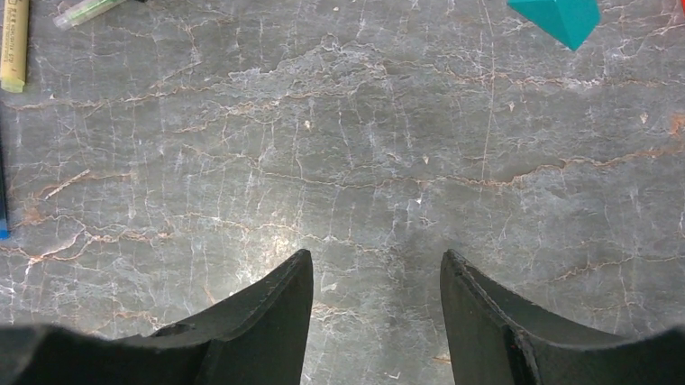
State the lateral offset of the pale green pen with respect to the gripper tips. I need it in cm.
Answer:
19.3 cm to the left
Exercise: find the lateral displacement from the fingertips to the teal block. I need it in cm.
Answer:
10.2 cm to the right
The teal block: how far in front of the fingers, along the direction the hand points? I need it in cm.
Answer:
about 13.4 cm
